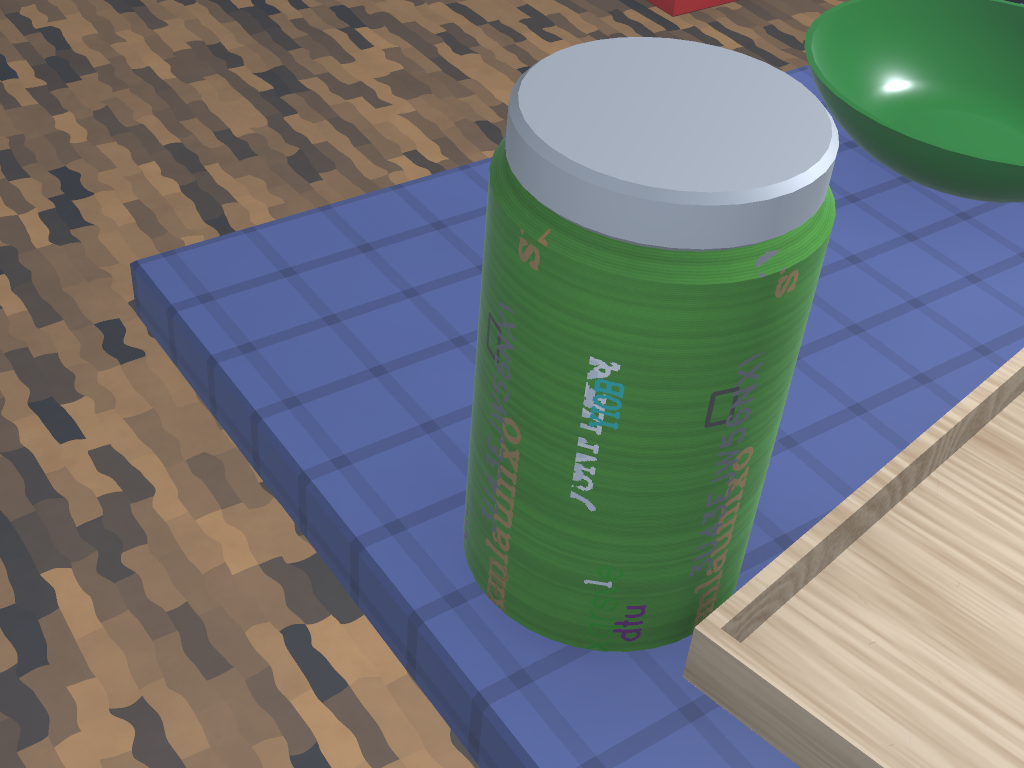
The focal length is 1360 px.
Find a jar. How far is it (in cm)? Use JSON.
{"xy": [638, 331], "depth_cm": 30.1}
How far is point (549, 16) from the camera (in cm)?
234.1
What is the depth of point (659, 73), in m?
0.323
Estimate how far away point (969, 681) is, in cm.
37.3
